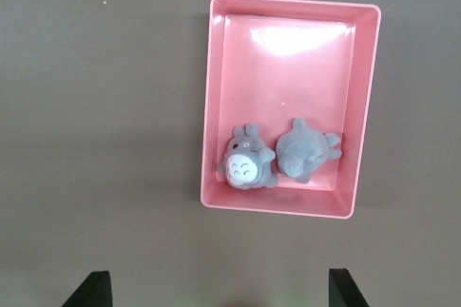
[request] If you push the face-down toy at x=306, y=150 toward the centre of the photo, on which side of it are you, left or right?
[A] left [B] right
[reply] B
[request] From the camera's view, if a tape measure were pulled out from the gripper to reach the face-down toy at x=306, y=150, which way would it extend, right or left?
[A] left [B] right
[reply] B
